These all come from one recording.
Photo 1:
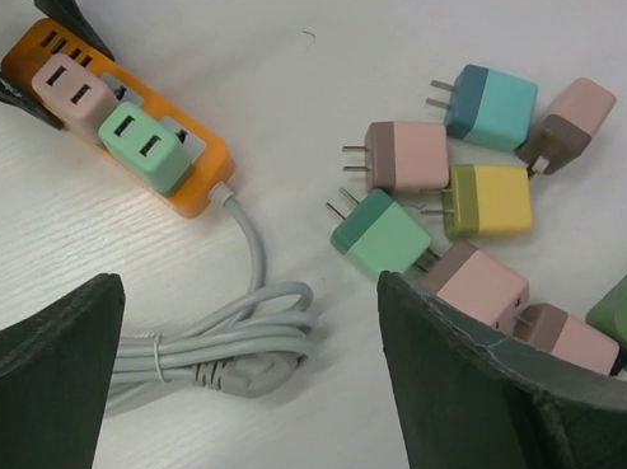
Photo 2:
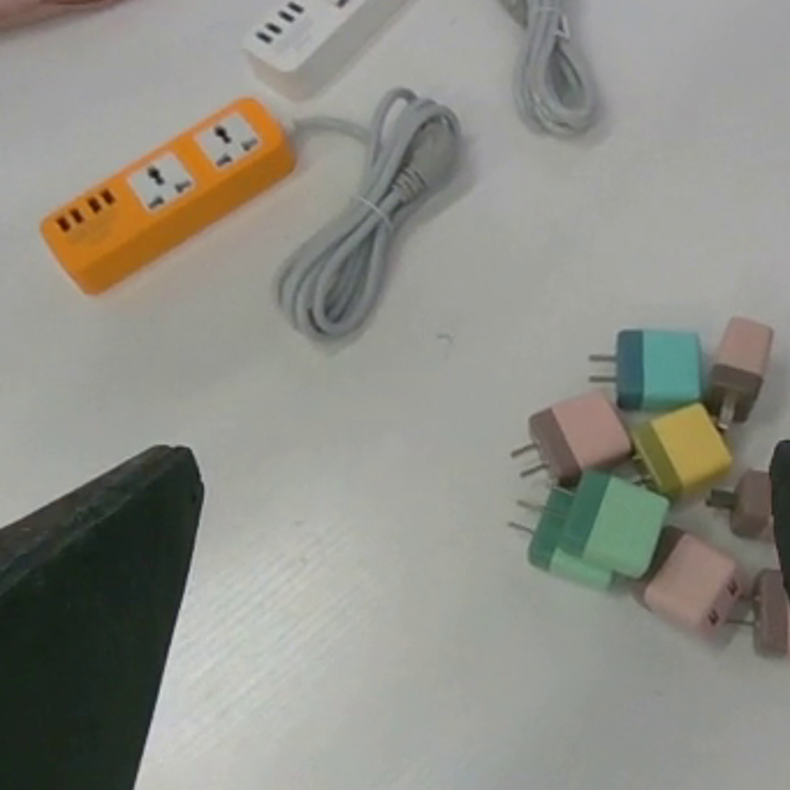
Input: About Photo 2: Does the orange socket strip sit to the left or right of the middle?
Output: Left
